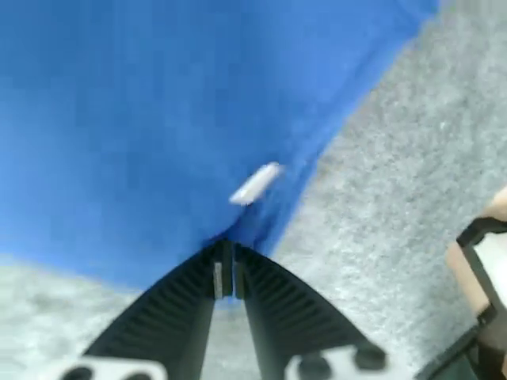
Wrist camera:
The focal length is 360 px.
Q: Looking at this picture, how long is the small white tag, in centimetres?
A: 2.3 centimeters
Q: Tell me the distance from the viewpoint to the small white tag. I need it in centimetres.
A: 13.6 centimeters
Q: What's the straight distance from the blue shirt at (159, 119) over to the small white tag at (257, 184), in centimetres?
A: 4.3 centimeters
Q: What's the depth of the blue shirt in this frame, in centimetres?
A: 12.8 centimeters
